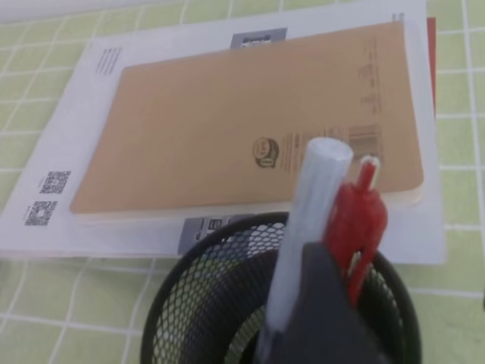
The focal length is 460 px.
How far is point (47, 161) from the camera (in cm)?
35.4
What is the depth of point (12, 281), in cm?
32.4
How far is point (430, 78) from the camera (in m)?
0.306
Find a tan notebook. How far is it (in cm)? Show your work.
Position in the image: (211, 129)
Endpoints: (96, 148), (412, 106)
Apparent size = sqrt((412 - 96)^2 + (148 - 106)^2) = 319 px
Real size ≈ 21.3 cm
Distance from the camera = focal length * real size / apparent size = 460 * 21.3 / 319 = 30.7 cm
